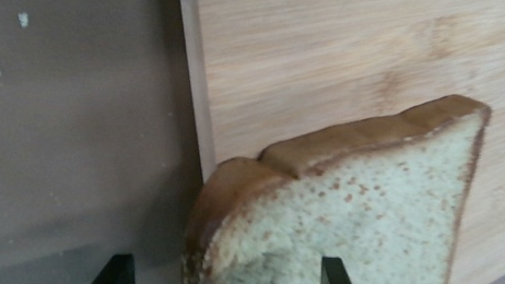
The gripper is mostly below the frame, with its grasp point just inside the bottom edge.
Tell me the horizontal and vertical moves to align the end effector with the wooden cutting board @ <343, 22>. Round it. -> 0.04 meters right, 0.10 meters up
